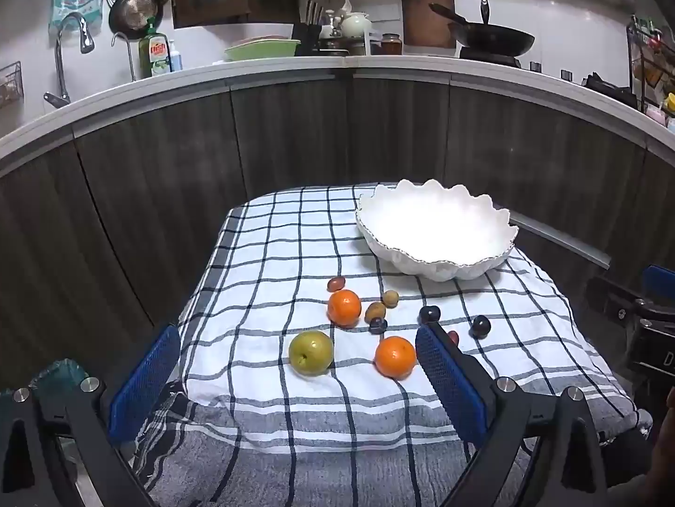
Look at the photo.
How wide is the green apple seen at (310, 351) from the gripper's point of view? 4.5 cm
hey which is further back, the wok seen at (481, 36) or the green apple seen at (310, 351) the wok
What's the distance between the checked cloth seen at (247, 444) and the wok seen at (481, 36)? 109.8 cm
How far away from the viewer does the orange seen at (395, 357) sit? 26.1 cm
